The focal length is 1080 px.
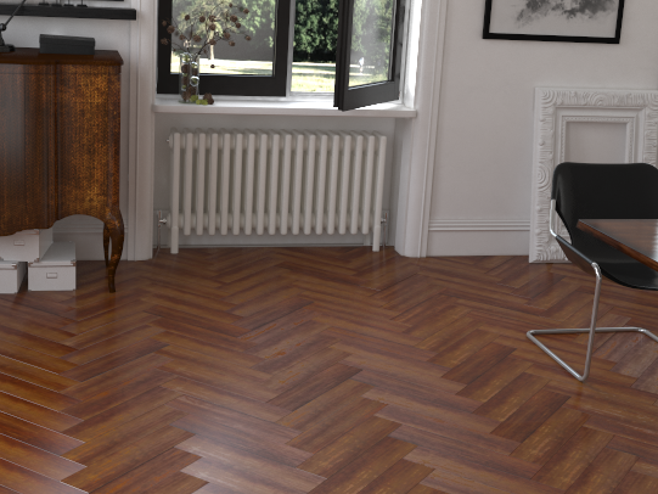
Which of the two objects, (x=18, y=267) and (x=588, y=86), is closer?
(x=18, y=267)

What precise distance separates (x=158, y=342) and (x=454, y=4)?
2.74 meters

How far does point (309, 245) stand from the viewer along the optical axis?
269 inches

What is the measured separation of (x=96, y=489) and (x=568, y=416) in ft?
6.35

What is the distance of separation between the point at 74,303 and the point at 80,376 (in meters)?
0.96

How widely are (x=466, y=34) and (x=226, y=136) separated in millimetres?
1535

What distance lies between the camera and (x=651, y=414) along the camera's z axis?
14.7 feet

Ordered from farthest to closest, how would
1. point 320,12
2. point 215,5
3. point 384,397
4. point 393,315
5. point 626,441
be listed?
point 320,12 > point 215,5 > point 393,315 > point 384,397 > point 626,441

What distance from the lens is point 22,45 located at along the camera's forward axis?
576cm

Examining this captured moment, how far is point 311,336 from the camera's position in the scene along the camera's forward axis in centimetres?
515

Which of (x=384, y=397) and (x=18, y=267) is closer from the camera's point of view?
(x=384, y=397)

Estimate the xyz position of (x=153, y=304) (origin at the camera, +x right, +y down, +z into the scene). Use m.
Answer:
(-0.89, 0.29, 5.47)

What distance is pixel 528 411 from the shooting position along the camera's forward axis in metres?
4.44

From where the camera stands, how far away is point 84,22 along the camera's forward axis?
19.1 ft

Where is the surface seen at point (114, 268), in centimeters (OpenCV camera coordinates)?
(-111, 11, 558)

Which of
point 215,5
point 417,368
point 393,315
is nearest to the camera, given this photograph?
point 417,368

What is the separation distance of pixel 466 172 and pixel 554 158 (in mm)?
545

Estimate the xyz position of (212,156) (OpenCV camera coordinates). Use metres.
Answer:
(-0.68, -0.53, 6.30)

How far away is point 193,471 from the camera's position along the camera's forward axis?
377 centimetres

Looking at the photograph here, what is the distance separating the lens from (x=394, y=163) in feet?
22.4

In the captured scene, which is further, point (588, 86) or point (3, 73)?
point (588, 86)

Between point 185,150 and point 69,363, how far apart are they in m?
1.98

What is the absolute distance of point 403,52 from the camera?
21.5 feet
